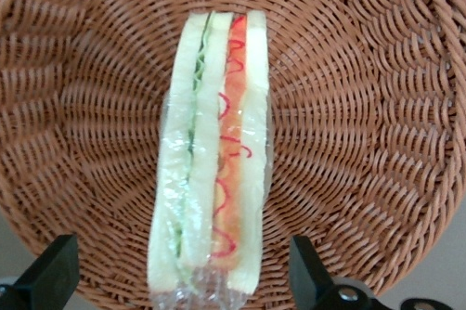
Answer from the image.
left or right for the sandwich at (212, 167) Right.
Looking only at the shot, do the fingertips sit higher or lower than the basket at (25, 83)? Lower.
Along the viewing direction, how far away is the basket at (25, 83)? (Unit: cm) 22.8 cm.
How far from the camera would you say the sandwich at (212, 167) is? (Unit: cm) 16.1 cm.
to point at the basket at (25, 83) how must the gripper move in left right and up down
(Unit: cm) Left 10.7 cm / up 6.8 cm.
